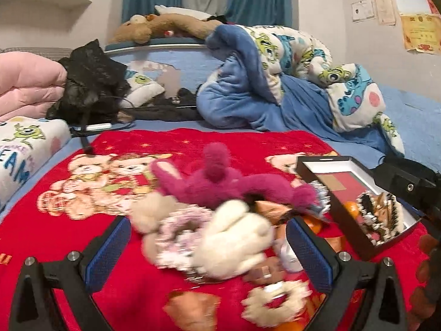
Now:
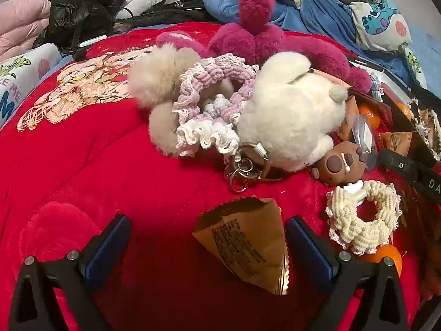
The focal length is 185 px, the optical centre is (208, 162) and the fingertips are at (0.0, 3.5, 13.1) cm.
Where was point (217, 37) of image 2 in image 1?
[190, 184]
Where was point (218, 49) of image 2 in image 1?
[190, 193]
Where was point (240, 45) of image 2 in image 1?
[204, 192]
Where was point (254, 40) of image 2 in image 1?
[214, 188]
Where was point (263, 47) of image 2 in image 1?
[219, 193]
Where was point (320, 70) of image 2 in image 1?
[265, 201]
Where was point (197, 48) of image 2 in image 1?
[177, 187]
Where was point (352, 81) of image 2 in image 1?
[296, 201]
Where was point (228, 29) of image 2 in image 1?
[196, 179]
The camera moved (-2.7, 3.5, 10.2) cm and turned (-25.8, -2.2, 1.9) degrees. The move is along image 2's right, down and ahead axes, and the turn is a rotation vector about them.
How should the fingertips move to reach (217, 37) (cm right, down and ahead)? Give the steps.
Match in image 1: (190, 184)
Lens distortion: too large to triangulate
Depth ≈ 14.8 cm
Right of the camera ≈ 0.8 cm
Down from the camera ≈ -12.1 cm
Offset = (right, down, depth) - fingertips = (0.8, -12.1, 14.8) - (0.0, 3.5, 13.1) = (0.8, -15.6, 1.7) cm
Between the fingers? no
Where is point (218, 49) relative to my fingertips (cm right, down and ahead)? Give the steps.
Match in image 1: (190, 193)
Lens distortion: too large to triangulate
Depth ≈ 15.1 cm
Right of the camera ≈ 1.0 cm
Down from the camera ≈ -10.7 cm
Offset = (right, down, depth) - fingertips = (1.0, -10.7, 15.1) - (0.0, 3.5, 13.1) = (1.0, -14.2, 2.0) cm
Between the fingers? no
